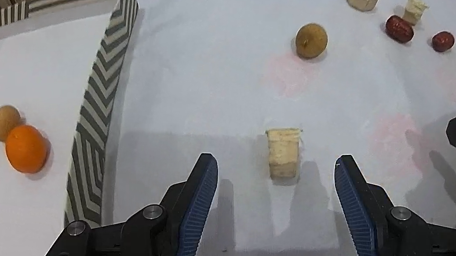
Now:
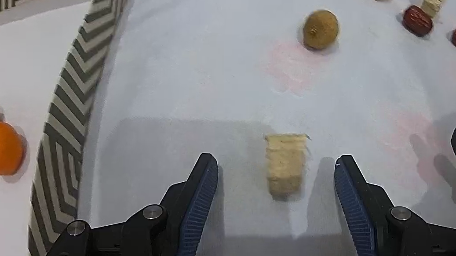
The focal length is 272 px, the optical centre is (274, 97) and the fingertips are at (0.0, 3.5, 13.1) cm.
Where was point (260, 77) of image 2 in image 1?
[260, 84]
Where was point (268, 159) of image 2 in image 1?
[270, 149]
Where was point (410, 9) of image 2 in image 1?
[391, 18]
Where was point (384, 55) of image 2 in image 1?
[370, 61]
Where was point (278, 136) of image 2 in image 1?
[277, 130]
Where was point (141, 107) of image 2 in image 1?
[154, 112]
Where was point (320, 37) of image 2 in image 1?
[311, 48]
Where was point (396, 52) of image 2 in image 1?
[380, 58]
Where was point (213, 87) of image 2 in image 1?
[219, 93]
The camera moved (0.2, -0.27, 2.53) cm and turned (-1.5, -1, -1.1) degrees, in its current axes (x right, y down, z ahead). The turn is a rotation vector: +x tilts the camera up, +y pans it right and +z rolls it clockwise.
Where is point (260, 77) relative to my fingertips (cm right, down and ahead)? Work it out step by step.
In image 1: (260, 84)
Lens distortion: small
Corrected for the turn = (260, 84) rotated by (1.5, 1, 1.1) degrees = (265, 77)
Disparity in x = 265 - 260 = 5 px, too small to triangulate
Depth ≈ 15.8 cm
Right of the camera = (x - centre x) * depth / focal length = (260 - 274) * 15.8 / 272 = -0.8 cm
Down from the camera = (y - centre y) * depth / focal length = (77 - 97) * 15.8 / 272 = -1.2 cm
Offset = (right, down, depth) - fingertips = (-0.8, -1.2, 15.8) - (0.0, 3.5, 13.1) = (-0.8, -4.7, 2.7) cm
Would the fingertips close on that exact spot? no
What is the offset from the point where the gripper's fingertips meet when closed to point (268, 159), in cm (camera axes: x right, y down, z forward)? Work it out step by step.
In image 1: (270, 149)
Lens distortion: too large to triangulate
Depth ≈ 10.9 cm
Right of the camera = (x - centre x) * depth / focal length = (268 - 274) * 10.9 / 272 = -0.2 cm
Down from the camera = (y - centre y) * depth / focal length = (159 - 97) * 10.9 / 272 = 2.5 cm
Offset = (right, down, depth) - fingertips = (-0.2, 2.5, 10.9) - (0.0, 3.5, 13.1) = (-0.2, -1.0, -2.2) cm
Would the fingertips close on that exact spot? maybe
